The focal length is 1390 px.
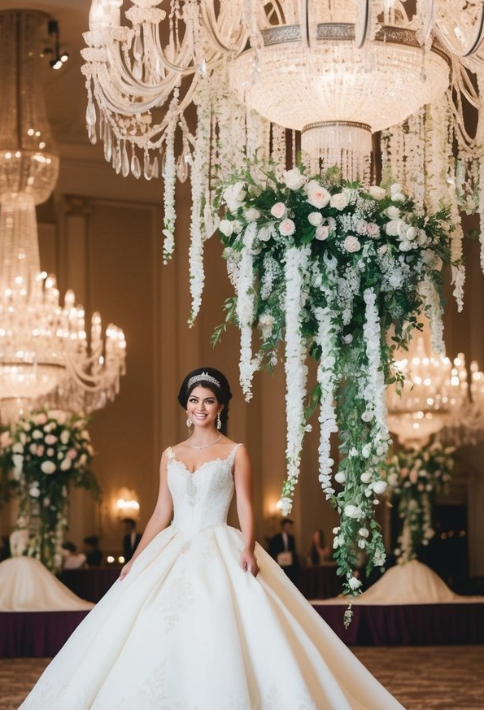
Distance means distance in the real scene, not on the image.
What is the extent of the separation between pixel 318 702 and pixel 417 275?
206 centimetres

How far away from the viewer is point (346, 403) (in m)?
6.53

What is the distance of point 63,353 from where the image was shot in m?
13.3

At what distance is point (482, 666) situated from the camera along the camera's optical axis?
11.6m

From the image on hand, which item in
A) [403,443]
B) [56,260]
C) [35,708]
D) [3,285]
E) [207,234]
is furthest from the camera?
[56,260]

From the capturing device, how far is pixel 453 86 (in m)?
7.68

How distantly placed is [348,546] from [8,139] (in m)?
8.03

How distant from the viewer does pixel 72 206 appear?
63.5 feet

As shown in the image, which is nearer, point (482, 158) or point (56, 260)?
point (482, 158)

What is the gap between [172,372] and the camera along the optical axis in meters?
19.8

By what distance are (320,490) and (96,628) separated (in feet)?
48.0

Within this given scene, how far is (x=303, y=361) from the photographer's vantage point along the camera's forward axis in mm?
6598

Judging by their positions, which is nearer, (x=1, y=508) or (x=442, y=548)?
(x=1, y=508)

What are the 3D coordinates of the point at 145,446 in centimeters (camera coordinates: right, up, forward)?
(-135, -128, 1944)

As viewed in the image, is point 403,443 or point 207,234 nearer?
point 207,234

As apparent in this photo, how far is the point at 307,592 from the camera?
1756 cm

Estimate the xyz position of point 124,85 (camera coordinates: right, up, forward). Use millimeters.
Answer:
(-624, 1434, 7375)

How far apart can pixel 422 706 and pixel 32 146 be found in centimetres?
696

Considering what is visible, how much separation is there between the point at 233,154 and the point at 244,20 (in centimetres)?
138

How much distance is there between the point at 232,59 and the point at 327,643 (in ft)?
10.2

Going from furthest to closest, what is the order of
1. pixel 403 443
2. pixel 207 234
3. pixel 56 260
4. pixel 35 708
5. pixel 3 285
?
pixel 56 260, pixel 403 443, pixel 3 285, pixel 207 234, pixel 35 708

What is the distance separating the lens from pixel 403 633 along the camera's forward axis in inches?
551

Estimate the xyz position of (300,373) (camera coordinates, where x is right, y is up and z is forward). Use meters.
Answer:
(0.27, -0.09, 6.47)
